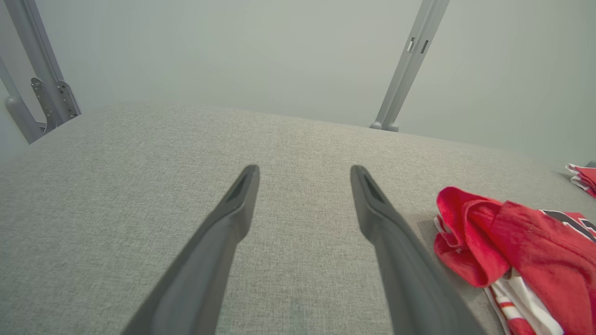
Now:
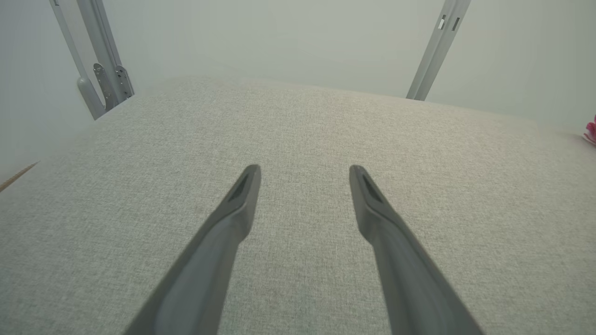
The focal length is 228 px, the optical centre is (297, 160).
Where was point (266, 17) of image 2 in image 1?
[226, 33]
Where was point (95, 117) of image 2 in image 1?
[29, 140]
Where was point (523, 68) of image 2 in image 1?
[490, 91]
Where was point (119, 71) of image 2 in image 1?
[61, 87]
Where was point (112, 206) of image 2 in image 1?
out of view
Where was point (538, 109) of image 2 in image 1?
[504, 131]
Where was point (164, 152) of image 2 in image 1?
[53, 231]
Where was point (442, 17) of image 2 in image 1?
[411, 40]
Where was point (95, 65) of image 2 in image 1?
[33, 80]
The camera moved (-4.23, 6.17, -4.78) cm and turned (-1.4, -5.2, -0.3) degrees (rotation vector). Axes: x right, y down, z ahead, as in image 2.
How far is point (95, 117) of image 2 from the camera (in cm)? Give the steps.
In image 1: (29, 140)
Lens distortion: too large to triangulate
Depth ≈ 68.0 cm
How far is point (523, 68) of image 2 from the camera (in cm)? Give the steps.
In image 1: (490, 91)
Lens distortion: too large to triangulate
Depth ≈ 68.2 cm
